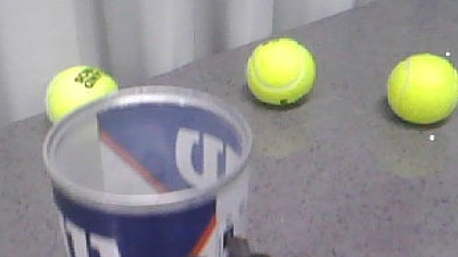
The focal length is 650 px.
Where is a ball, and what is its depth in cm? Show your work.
Location: (425, 84)
Edges: (424, 54), (424, 123)
Span in pixels = 123 - 54 = 69 px
Actual span ≈ 6.4 cm
Distance from the camera = focal length * actual span / span in pixels = 650 * 6.4 / 69 = 60.3 cm
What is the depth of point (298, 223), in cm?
51.5
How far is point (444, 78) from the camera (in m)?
0.59
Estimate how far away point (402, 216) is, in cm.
51.9
